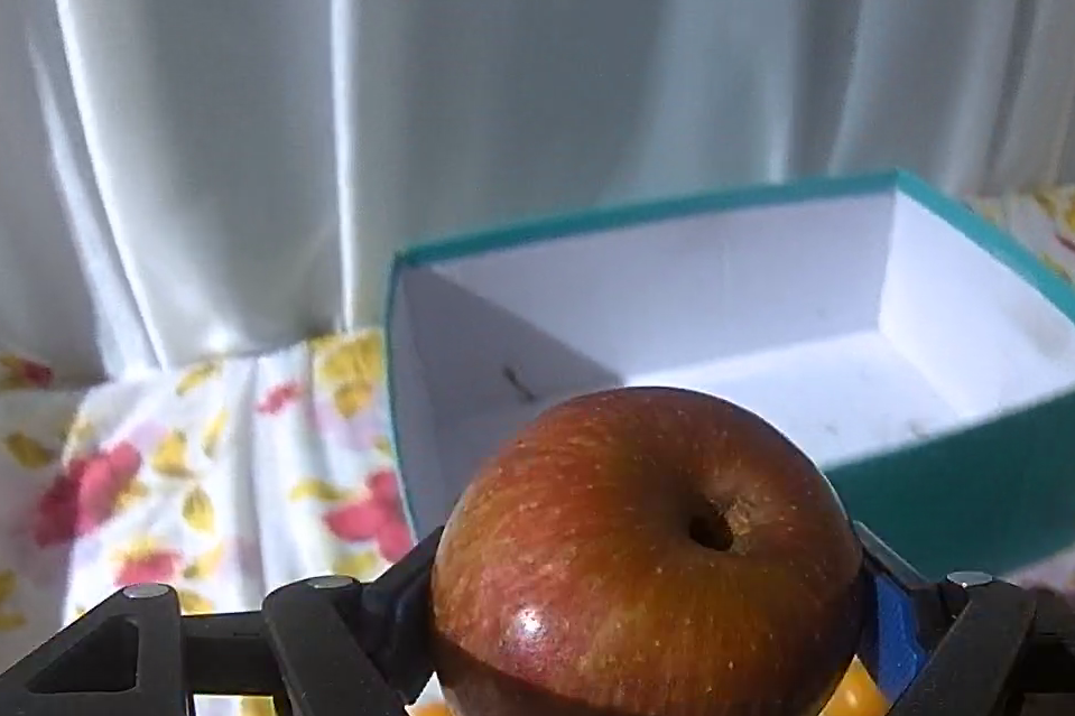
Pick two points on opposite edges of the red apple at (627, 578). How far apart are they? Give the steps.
Actual span: about 5.8 cm
Endpoints: (431, 578), (861, 578)
Span in pixels = 861 - 431 = 430 px
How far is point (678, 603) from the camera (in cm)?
9.4
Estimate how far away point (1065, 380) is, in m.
0.348
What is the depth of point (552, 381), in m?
0.455
